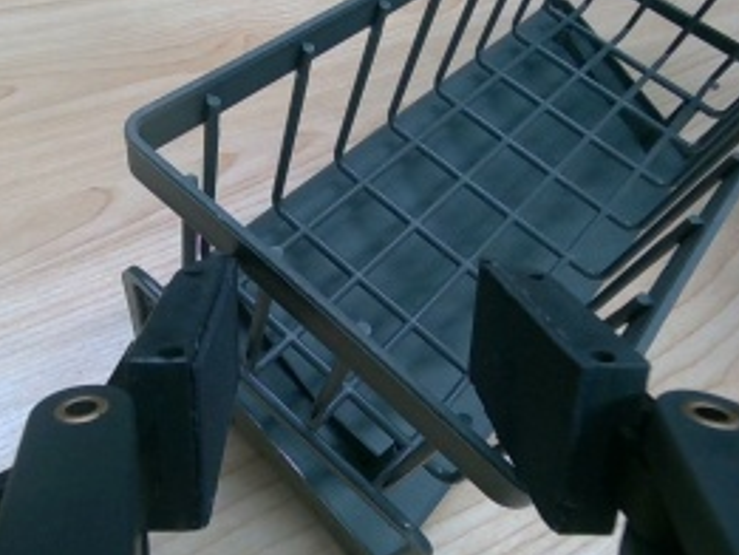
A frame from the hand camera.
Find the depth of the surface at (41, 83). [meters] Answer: approximately 0.23 meters
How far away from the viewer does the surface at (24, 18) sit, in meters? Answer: approximately 0.25 meters
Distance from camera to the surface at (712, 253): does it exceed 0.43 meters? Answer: no
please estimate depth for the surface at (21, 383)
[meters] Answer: approximately 0.17 meters
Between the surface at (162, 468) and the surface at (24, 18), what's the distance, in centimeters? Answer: approximately 25 centimeters
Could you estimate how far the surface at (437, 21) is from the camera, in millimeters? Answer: approximately 319 millimeters
